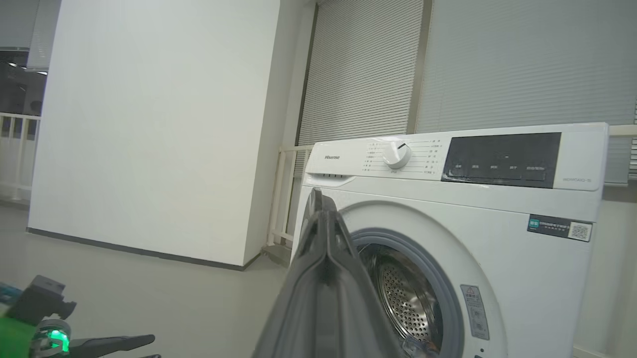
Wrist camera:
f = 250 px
The point at x=357, y=158 is at a depth of 1.6ft.
The z-distance from the camera to the point at x=250, y=166 is 5.0ft.
From where the picture was taken, the point at x=377, y=196 is about 1.5ft away.
The z-distance from the camera to the point at x=240, y=55 is 4.8ft.
In terms of distance to the camera, between the point at x=139, y=227 and the point at x=463, y=169 the larger belongs to the point at x=139, y=227.
Relative to the camera, the point at x=68, y=131 sits at a depth of 4.9ft.
